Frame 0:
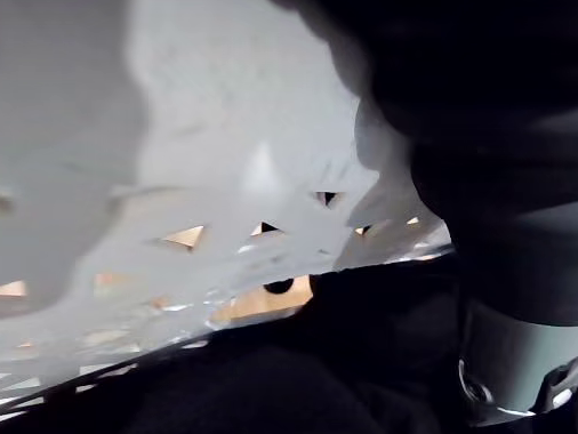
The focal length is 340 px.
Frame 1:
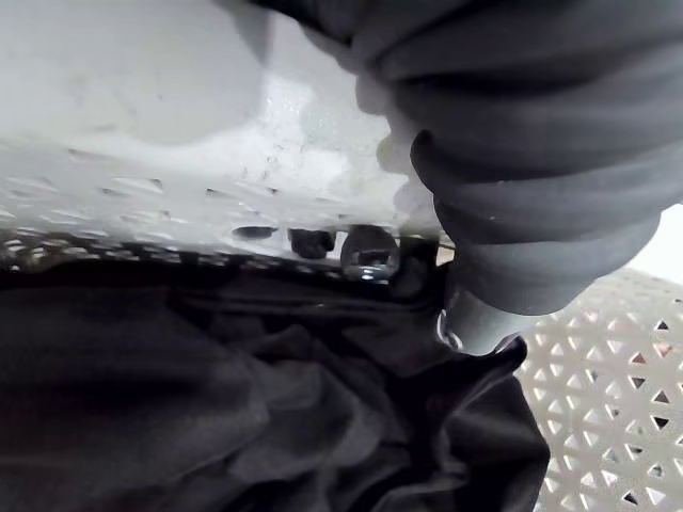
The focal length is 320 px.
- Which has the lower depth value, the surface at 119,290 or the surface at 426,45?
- I'd say the surface at 426,45.
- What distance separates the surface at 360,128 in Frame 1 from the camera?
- Depth: 6.2 cm.
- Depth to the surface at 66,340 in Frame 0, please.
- Maybe 8.9 cm.
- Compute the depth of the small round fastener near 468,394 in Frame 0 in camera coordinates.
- The depth is 10.5 cm.
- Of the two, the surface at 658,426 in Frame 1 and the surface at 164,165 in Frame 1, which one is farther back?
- The surface at 658,426 in Frame 1 is deeper.
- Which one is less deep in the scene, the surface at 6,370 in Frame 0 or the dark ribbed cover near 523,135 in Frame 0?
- The dark ribbed cover near 523,135 in Frame 0 is the nearer one.
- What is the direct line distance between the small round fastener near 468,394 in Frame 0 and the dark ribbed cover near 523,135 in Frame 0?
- About 9.5 cm.
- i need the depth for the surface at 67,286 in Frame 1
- 10.8 cm.
